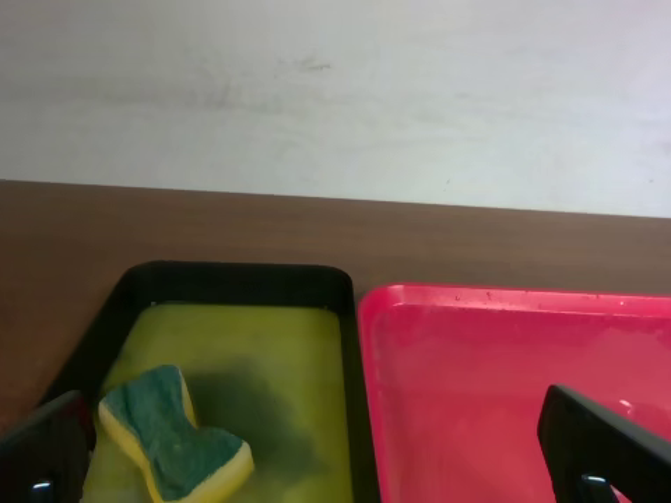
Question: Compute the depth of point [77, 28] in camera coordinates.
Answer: The camera is 21.1 in from point [77, 28].

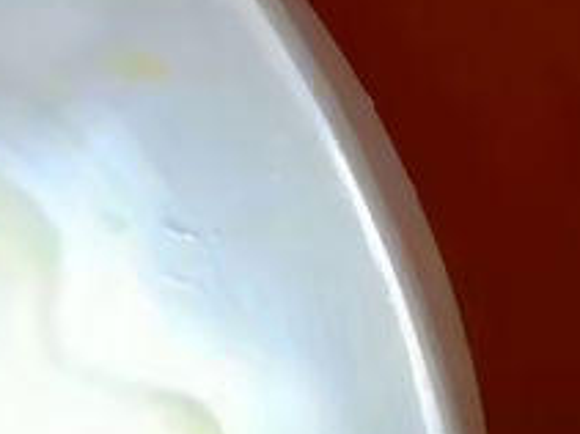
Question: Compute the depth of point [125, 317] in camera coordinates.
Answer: The camera is 4.9 in from point [125, 317].

